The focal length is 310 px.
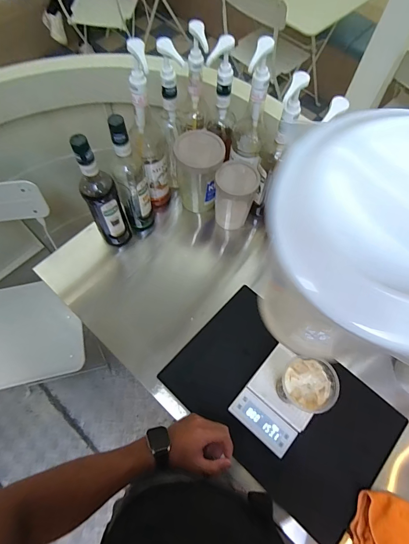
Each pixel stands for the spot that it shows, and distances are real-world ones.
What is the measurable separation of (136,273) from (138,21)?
82.25 inches

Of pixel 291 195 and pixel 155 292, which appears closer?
pixel 291 195

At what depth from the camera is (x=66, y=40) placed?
2000mm

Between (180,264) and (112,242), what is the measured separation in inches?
16.57

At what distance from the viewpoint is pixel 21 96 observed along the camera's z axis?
0.773m

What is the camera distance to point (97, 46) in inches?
84.98

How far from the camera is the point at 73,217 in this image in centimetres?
131.6

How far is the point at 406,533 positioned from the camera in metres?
0.569

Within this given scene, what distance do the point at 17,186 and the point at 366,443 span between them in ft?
3.367

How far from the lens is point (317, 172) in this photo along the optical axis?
189 mm

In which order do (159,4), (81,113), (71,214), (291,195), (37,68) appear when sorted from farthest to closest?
(159,4)
(71,214)
(81,113)
(37,68)
(291,195)

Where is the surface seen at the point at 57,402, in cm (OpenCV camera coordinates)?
(-65.4, 58.2, 140.1)

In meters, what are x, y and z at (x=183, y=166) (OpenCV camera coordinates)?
(-0.050, -0.252, 0.750)

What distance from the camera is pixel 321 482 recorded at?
2.109ft

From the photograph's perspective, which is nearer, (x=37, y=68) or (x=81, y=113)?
(x=37, y=68)

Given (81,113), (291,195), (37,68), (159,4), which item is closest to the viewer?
(291,195)

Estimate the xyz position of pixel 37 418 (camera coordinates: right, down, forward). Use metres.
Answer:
(-0.748, 0.655, 1.404)

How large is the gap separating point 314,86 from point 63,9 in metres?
1.524

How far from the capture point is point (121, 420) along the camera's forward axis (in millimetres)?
1379

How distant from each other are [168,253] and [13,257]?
0.634 m

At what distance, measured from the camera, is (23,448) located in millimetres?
1366

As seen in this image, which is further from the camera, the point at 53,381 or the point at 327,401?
the point at 53,381

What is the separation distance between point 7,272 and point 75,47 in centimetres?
168.6
